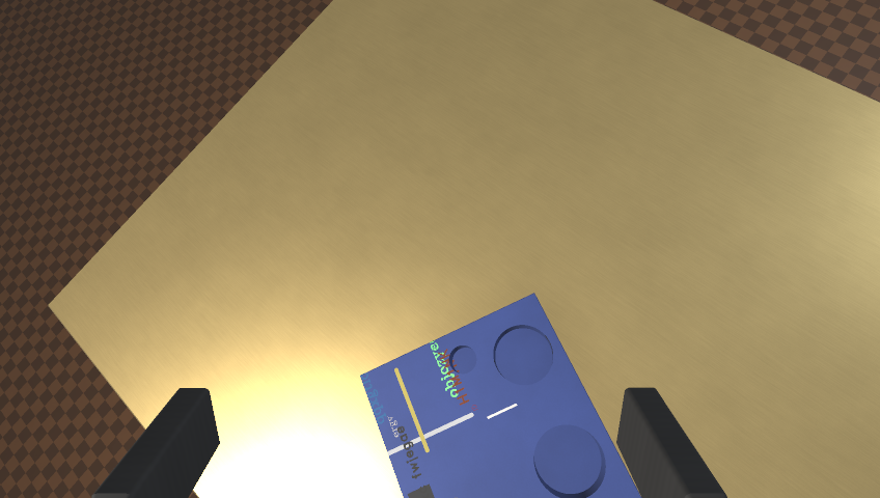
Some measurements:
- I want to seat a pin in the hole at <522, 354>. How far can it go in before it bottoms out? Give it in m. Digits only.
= 0.016
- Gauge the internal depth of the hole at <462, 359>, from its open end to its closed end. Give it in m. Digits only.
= 0.014
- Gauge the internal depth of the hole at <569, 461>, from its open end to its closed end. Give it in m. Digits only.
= 0.022
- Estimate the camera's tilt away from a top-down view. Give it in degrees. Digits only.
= 21
